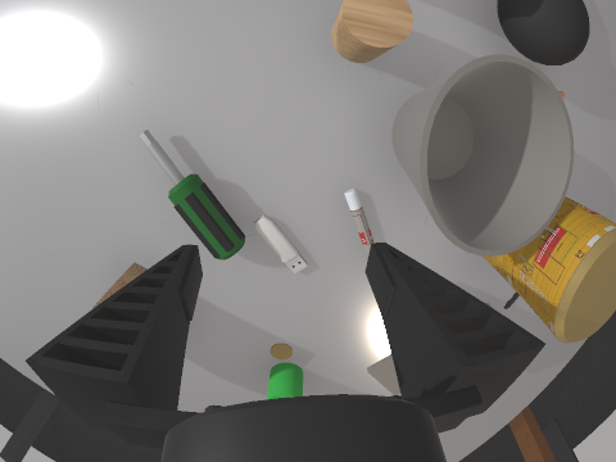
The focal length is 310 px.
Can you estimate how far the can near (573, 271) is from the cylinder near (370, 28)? 15.1cm.
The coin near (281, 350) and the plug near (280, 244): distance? 10.8cm.
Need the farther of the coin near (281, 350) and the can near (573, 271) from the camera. The coin.
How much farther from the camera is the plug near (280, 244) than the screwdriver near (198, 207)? 3.1cm.
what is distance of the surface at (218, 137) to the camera 18.7cm.
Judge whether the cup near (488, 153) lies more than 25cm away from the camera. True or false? False.
